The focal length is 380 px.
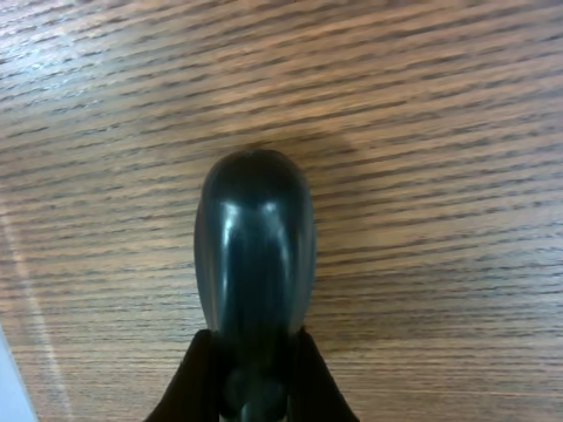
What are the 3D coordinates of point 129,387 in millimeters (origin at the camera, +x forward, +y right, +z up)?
(113, -46, -54)

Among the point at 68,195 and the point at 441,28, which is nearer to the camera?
the point at 441,28

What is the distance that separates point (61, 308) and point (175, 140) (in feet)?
0.20

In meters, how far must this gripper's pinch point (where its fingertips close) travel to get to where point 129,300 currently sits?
0.04

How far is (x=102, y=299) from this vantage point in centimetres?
10.0

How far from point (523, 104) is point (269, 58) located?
0.05 m

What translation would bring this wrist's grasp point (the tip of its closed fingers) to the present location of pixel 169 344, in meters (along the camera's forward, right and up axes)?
(0.009, -0.024, -0.002)

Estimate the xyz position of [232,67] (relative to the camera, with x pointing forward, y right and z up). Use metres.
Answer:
(0.073, -0.010, 0.028)

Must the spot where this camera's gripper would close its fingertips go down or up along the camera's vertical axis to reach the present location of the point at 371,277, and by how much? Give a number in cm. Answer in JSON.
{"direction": "up", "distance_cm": 1.9}

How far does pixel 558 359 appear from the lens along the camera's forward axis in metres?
0.09

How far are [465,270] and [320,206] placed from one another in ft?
0.11

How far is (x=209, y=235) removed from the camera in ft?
0.23

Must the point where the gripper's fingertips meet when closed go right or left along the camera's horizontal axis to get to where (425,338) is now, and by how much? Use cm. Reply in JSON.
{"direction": "right", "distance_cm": 4.2}

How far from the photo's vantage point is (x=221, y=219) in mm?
67

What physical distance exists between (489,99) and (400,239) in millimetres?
32

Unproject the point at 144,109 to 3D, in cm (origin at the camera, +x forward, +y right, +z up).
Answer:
(7.8, -2.9, 2.1)

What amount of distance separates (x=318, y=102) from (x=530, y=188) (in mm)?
44

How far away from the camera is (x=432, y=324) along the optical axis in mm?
92

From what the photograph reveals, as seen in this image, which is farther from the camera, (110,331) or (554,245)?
(110,331)

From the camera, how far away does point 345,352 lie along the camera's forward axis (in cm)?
9.8

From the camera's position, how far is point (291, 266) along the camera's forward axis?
2.70 inches

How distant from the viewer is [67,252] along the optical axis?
95 millimetres

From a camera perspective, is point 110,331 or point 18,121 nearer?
point 18,121

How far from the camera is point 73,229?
0.300 feet
